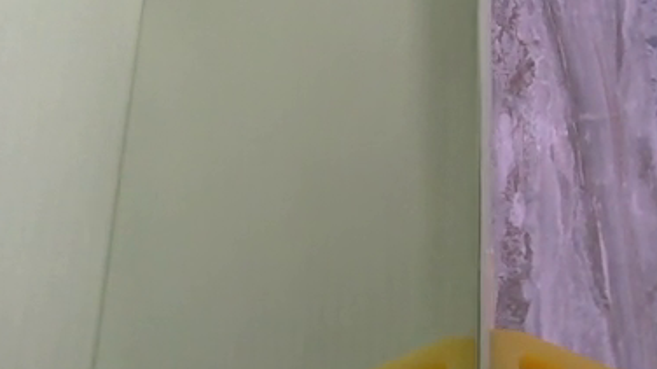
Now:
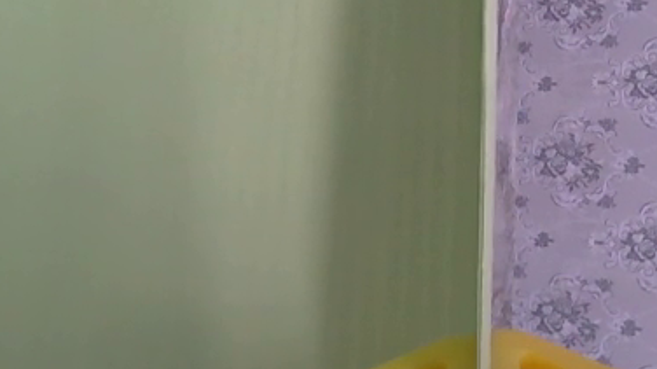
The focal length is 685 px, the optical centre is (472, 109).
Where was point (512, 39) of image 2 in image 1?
[637, 36]
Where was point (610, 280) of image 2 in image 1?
out of view
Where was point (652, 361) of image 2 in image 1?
out of view
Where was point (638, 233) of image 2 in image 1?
out of view
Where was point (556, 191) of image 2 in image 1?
out of view
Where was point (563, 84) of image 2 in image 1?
out of view
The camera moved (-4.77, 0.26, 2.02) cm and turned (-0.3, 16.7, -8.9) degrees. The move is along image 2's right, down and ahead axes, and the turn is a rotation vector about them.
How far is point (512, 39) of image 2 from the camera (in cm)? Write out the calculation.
Same point in image 1: (637, 36)
Lens distortion: small
Corrected for the turn = (637, 36) rotated by (0.3, -16.7, 8.9) degrees = (444, 45)
Parallax in x = 444 - 512 = -68 px
Pixels from centre = 444 - 472 = -28 px
Depth = (focal length * move right - pixels from centre * move ahead) / parallax = (685 * (-4.77) - (-28) * 2.02) / (-68) = (-3267.45 - (-56.56)) / (-68) = -3210.89 / (-68) = 47.2 cm
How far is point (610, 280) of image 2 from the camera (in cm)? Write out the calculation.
Same point in image 1: out of view, so can't triangulate
Depth by eye ~ 49.2 cm
